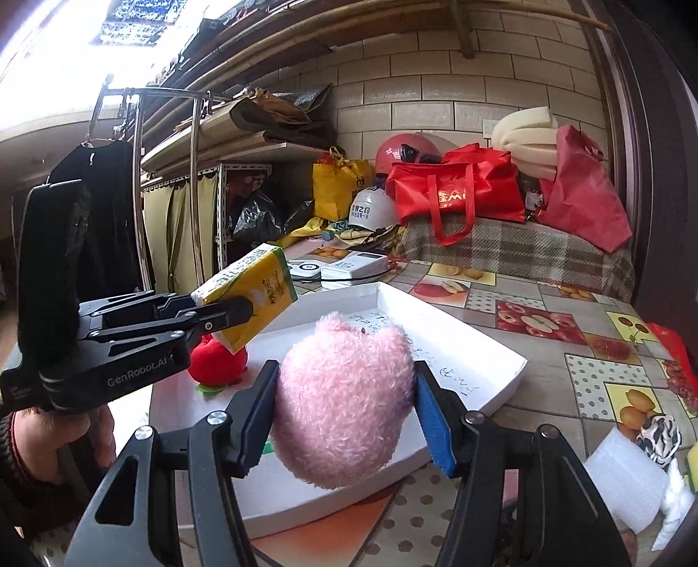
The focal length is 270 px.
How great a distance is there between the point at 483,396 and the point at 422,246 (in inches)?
23.88

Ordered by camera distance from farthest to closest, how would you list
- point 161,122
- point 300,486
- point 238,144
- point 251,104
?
point 161,122
point 238,144
point 251,104
point 300,486

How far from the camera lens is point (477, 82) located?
2.396 ft

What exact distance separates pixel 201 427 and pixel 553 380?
32.7cm

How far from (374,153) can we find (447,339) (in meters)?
1.032

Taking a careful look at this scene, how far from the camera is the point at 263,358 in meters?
0.282

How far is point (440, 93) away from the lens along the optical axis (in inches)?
32.56

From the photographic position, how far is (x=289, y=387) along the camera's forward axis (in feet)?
0.323

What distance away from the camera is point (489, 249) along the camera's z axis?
660 millimetres

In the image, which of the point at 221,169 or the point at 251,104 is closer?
the point at 251,104

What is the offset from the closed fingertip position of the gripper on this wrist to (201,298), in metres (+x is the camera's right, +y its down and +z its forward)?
(-0.098, -0.035, 0.033)

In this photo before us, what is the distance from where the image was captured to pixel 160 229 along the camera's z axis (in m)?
1.309

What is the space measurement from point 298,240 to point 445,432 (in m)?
1.061

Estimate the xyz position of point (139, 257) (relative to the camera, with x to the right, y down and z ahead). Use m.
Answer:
(-0.675, -0.125, 0.688)

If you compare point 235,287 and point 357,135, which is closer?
point 235,287

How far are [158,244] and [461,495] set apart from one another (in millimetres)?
1814

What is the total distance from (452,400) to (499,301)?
42.0 centimetres

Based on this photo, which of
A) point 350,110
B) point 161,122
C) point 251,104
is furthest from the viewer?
point 161,122

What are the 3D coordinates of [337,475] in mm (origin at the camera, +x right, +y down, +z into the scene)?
(-3, 65, 83)

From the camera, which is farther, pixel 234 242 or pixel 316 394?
pixel 234 242

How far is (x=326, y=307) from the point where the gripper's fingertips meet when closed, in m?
0.243

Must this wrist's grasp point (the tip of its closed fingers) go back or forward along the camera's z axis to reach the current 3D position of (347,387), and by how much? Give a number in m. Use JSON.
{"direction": "back", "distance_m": 0.037}

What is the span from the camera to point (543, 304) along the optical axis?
41.3cm

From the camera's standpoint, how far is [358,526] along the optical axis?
11.9cm

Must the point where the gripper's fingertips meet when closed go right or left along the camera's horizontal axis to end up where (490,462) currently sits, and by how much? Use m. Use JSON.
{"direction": "right", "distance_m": 0.037}

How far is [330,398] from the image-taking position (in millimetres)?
91

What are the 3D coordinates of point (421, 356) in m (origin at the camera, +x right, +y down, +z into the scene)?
(0.084, 0.068, 0.287)
